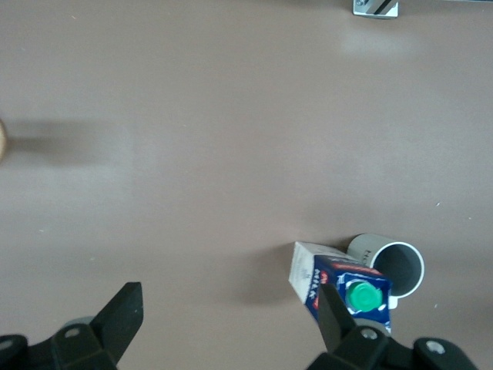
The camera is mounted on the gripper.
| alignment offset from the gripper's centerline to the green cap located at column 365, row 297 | 13.6 centimeters to the right; 6.9 centimeters down |
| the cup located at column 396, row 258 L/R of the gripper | Right |
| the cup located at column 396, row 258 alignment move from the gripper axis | 25.6 centimeters to the right; 8.4 centimeters down |
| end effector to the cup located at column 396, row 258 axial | 32.7 centimeters |
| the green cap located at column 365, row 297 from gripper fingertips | 21.5 centimeters |
